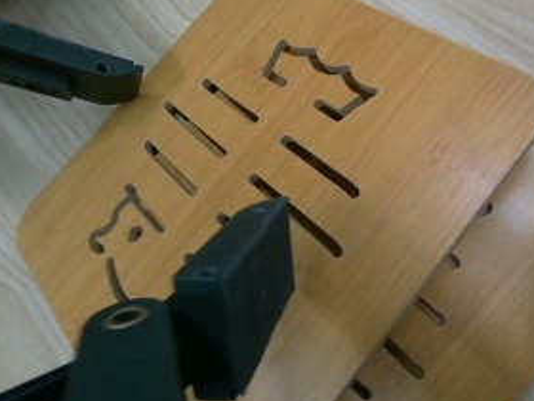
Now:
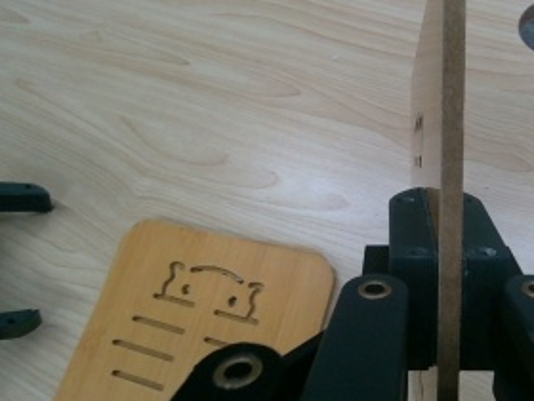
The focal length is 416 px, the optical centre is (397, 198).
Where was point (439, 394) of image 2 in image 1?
on the gripper
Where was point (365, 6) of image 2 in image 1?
out of view
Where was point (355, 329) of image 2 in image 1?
on the gripper
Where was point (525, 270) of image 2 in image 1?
out of view
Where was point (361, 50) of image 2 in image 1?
out of view
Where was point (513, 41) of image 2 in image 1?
out of view
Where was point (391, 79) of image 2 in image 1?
out of view
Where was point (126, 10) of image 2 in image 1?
out of view
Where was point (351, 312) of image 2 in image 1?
on the gripper
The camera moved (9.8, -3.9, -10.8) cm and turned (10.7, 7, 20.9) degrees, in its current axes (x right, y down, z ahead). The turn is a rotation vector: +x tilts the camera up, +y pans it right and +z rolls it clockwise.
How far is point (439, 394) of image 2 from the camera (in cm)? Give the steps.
Same point in image 1: it moves with the camera, so can't triangulate
Depth by eye ≈ 7.2 cm
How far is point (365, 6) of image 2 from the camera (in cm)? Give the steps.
Same point in image 1: out of view, so can't triangulate
Depth by eye ≈ 30.7 cm
